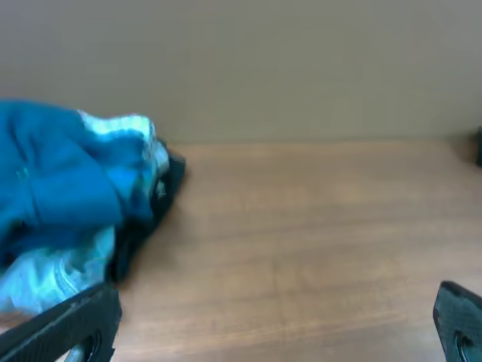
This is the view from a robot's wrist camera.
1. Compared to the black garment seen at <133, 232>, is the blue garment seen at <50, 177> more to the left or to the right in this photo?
Left
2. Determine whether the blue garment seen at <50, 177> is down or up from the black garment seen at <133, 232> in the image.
Up
